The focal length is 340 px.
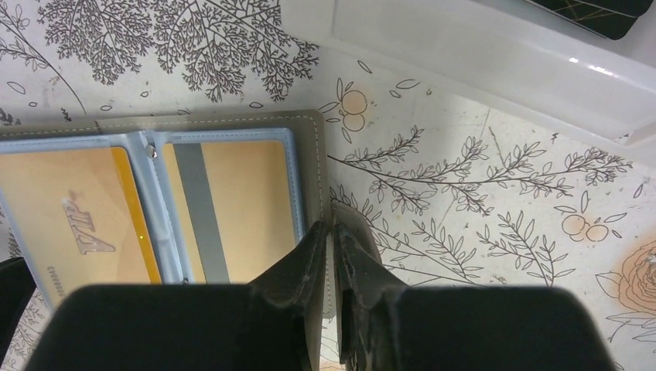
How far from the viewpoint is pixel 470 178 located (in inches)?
5.44

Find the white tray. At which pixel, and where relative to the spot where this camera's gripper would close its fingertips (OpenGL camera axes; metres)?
(480, 54), offset (0.039, 0.053, 0.063)

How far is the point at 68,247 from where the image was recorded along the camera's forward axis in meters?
0.172

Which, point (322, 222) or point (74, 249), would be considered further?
point (74, 249)

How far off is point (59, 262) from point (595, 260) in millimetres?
262

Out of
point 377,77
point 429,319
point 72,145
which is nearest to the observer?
point 429,319

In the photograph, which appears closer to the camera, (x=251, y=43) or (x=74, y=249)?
(x=251, y=43)

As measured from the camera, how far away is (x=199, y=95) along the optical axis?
0.141m

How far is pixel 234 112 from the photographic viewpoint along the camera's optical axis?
14.2 cm

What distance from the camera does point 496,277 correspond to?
0.502 feet

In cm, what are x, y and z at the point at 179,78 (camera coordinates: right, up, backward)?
(-6.4, 4.7, -14.0)

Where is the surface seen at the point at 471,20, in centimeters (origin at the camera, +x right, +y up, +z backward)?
(3.4, 4.1, -8.0)

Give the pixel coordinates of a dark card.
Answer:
(593,11)

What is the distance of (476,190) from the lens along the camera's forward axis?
140 mm

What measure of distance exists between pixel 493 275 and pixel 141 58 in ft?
0.595

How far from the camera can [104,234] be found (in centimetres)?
16.5

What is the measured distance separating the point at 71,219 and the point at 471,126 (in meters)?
0.192

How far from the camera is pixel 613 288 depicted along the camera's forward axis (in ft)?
0.483

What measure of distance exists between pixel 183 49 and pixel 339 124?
7.0 centimetres
